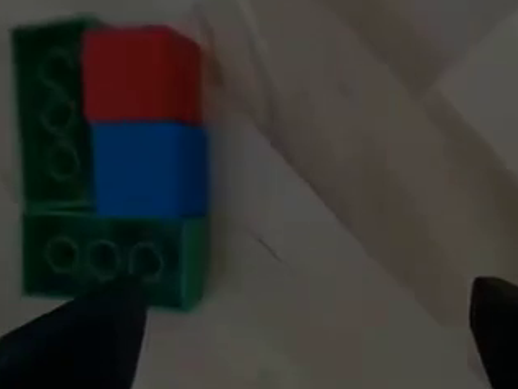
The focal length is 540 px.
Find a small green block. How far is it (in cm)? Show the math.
Pixel: (51, 125)
Opposite edges: (51, 208), (56, 22)
Apparent span = sqrt((56 - 51)^2 + (208 - 22)^2) = 186 px
True span ≈ 6.3 cm
Depth = focal length * true span / apparent span = 540 * 6.3 / 186 = 18.3 cm
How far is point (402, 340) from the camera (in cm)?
17.9
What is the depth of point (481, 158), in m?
0.168
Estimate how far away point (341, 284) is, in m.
0.183
